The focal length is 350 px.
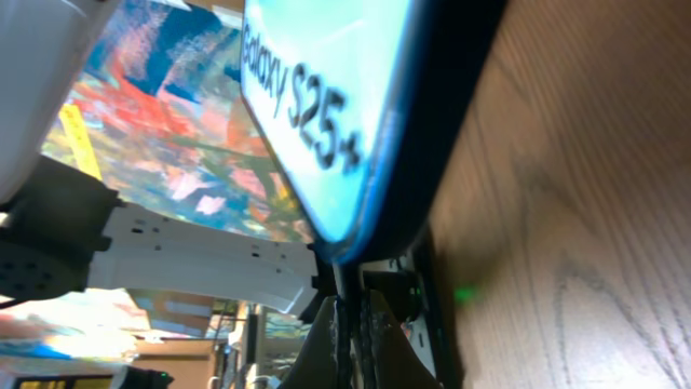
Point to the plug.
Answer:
[343, 297]

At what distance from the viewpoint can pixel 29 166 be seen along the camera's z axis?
248 millimetres

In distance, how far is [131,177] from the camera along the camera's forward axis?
45.03 inches

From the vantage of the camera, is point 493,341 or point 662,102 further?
point 493,341

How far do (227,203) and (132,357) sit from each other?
10.397ft

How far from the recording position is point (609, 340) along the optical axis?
0.811 feet

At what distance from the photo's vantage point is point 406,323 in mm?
430

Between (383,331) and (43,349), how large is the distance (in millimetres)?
4462

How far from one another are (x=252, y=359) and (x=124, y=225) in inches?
47.32

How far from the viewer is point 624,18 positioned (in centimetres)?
27.1

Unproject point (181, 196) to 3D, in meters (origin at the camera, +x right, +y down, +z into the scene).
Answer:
(-0.571, 0.012, 1.245)

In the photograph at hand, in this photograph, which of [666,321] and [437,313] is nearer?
[666,321]

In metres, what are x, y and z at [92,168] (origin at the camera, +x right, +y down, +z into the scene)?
(-0.791, -0.078, 1.100)

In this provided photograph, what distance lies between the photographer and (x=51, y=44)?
0.18 metres

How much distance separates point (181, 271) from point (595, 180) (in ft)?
1.16

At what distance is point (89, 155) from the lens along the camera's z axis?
1048mm

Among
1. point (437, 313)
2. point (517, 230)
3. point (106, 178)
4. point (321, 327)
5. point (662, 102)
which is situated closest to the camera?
point (321, 327)

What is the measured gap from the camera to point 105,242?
0.28m
